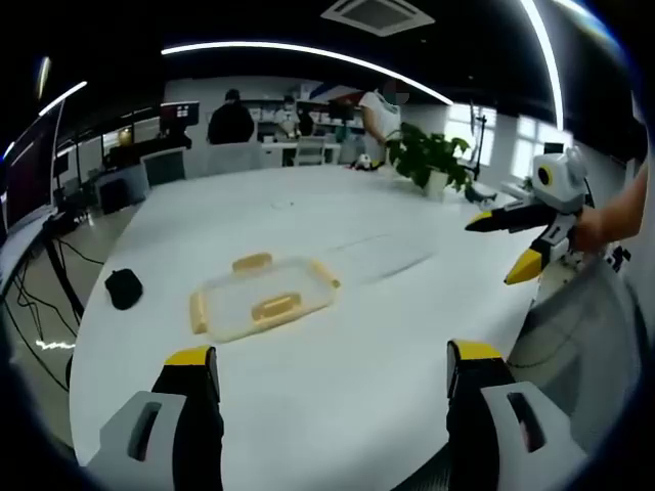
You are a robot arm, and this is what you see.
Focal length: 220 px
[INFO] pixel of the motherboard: motherboard not found
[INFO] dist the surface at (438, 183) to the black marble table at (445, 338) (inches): not in the image
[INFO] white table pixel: (338, 378)
